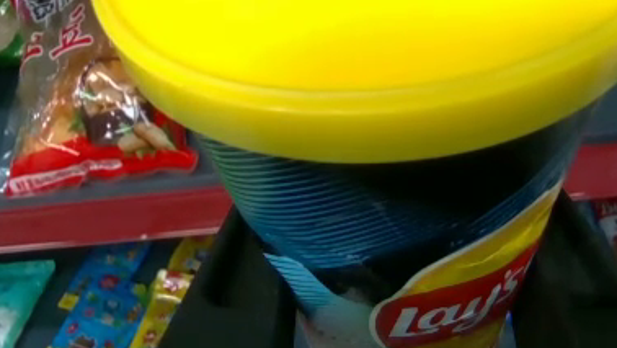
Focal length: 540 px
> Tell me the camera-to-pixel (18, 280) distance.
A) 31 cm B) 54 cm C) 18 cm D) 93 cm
D
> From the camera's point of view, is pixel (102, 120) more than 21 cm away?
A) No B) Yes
B
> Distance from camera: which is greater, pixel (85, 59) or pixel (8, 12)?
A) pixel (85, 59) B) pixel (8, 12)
B
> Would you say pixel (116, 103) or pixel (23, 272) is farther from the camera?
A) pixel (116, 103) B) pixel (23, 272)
B
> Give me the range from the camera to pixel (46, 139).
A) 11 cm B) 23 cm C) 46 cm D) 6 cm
C
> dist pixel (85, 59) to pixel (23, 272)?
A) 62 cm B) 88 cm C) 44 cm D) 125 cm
A
